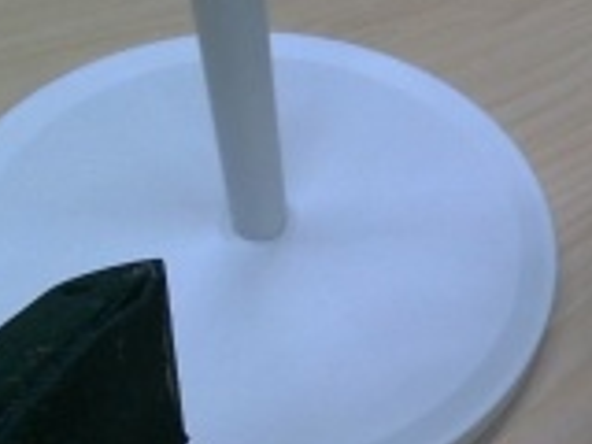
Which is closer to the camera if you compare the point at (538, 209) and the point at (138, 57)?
The point at (538, 209).

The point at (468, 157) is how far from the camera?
30.7 centimetres.

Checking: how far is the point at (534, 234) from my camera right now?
28.1 centimetres.

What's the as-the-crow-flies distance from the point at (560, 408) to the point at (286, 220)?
11.3 centimetres.

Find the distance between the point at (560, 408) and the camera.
24.6 centimetres.

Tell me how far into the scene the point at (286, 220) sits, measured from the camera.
28.5 centimetres.

